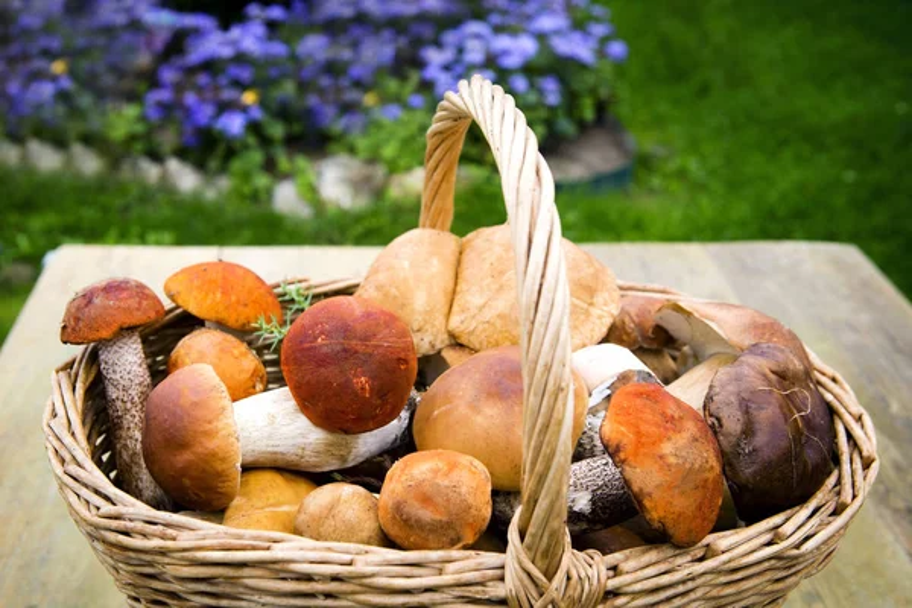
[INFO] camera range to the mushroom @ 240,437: 758 mm
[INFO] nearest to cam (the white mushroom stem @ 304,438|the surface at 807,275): the white mushroom stem @ 304,438
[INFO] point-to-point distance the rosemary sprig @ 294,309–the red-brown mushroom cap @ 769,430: 330 mm
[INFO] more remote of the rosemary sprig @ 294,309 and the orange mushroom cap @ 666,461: the rosemary sprig
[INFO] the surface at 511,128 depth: 701 mm
